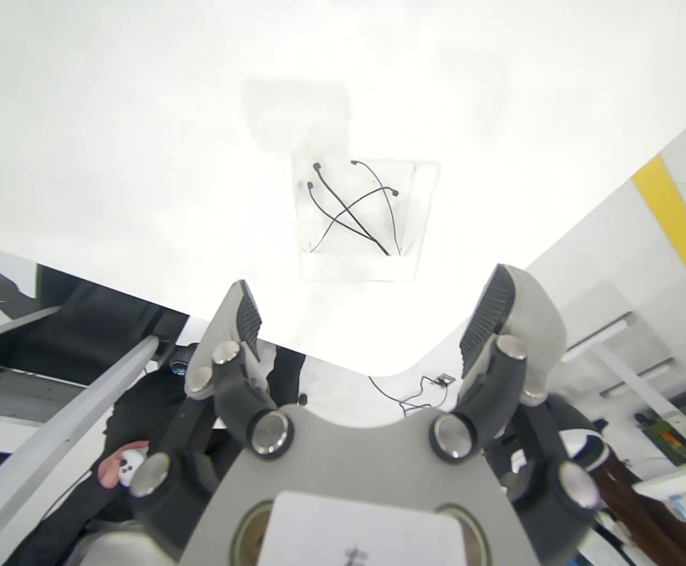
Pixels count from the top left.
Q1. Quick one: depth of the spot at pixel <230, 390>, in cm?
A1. I'd say 7.0 cm.

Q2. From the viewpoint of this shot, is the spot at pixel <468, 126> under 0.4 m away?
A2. yes

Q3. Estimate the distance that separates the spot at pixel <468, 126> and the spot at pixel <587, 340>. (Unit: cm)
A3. ~175.6 cm

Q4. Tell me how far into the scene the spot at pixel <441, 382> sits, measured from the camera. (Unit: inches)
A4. 57.9 in or so.

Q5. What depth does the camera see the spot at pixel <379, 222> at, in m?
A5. Around 0.213 m.

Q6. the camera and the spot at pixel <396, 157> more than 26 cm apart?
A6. no

